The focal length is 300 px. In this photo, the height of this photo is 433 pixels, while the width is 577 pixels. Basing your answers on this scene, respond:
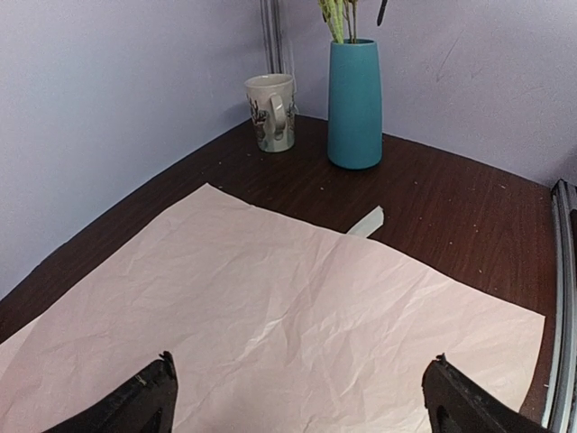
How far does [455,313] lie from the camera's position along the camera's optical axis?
0.28 metres

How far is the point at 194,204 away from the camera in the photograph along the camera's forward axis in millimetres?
473

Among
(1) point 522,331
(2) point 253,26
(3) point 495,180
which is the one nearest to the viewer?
(1) point 522,331

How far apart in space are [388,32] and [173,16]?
1.424 ft

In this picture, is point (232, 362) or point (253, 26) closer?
point (232, 362)

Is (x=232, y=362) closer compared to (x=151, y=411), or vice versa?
(x=151, y=411)

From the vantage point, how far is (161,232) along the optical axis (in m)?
0.43

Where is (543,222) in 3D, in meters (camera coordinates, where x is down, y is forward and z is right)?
(-0.005, 0.385, 0.404)

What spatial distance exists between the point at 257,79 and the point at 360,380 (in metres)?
0.53

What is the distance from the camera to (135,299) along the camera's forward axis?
33.7cm

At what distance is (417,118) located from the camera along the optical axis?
61.0 cm

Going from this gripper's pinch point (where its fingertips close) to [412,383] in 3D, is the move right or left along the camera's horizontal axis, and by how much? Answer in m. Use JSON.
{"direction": "right", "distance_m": 0.102}

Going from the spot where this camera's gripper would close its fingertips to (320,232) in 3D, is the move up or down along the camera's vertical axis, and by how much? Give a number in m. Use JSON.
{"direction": "up", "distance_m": 0.044}

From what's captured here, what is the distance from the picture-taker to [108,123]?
0.44 metres

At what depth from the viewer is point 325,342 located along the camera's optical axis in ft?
0.92

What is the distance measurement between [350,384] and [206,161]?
0.49 metres

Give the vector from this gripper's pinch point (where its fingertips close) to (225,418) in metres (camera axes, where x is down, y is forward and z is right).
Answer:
(0.120, 0.136, -0.065)

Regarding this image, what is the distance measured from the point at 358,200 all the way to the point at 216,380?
12.49 inches

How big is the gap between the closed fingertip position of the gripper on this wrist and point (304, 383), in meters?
0.18

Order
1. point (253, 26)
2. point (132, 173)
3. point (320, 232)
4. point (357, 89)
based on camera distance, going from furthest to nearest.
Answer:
point (253, 26)
point (132, 173)
point (357, 89)
point (320, 232)

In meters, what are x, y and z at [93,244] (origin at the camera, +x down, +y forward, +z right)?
(0.030, 0.422, -0.335)

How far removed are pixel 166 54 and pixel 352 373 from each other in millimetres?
596

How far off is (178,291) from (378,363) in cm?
24.3

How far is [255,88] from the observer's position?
492 mm

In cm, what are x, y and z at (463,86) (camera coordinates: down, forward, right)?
(-28.0, 50.3, 33.5)

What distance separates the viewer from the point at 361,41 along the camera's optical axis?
1.365ft
